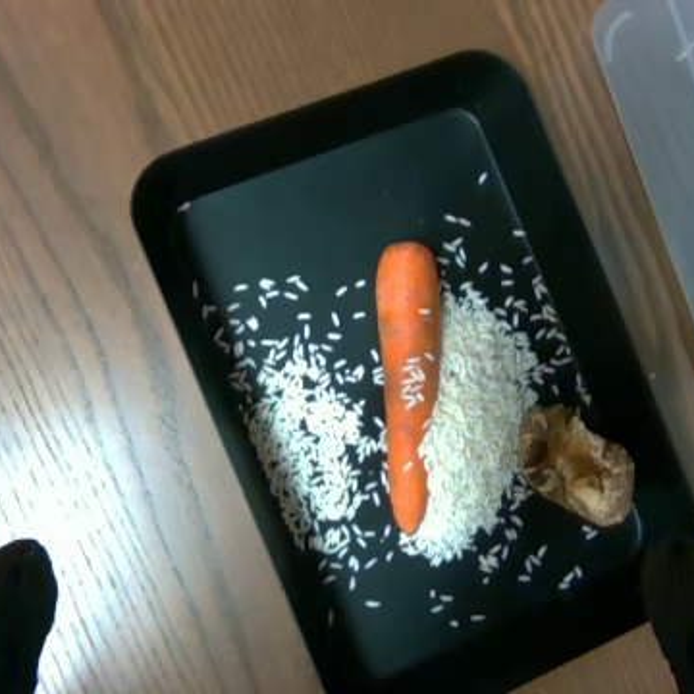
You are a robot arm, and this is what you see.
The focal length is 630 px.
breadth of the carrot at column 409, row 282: 24 millimetres
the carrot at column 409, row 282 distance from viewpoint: 287 millimetres
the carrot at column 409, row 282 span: 130 millimetres
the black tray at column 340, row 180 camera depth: 309 millimetres
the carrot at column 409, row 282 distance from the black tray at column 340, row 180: 66 millimetres
